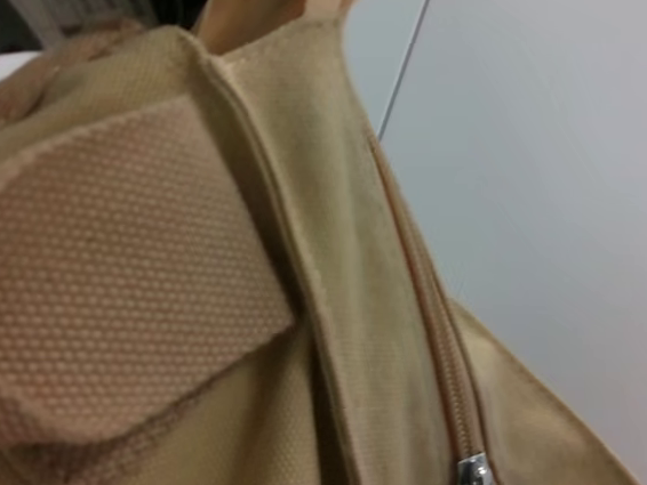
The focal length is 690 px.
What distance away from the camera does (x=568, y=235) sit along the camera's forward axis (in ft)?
1.34

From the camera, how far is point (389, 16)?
1.593 ft

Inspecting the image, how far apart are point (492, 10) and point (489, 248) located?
0.526 ft

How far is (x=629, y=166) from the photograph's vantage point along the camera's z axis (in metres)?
0.40

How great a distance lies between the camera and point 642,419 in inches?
14.44

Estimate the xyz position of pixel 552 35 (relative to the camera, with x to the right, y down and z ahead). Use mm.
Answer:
(144, -130, 439)

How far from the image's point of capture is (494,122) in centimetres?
44.1

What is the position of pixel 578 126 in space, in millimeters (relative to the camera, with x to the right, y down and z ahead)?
(154, -70, 420)

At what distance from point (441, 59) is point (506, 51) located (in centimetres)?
4.2

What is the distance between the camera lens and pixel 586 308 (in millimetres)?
393

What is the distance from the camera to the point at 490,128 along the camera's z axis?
441mm

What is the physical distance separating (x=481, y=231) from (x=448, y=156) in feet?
0.18

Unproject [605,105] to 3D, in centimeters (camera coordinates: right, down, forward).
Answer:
(16.8, -8.2, 41.6)

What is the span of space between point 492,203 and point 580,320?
0.09 metres

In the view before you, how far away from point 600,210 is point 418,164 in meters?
0.12

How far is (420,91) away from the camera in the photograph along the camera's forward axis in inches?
18.34

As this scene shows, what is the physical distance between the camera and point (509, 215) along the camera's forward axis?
1.391ft

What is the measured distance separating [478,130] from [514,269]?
0.09 m
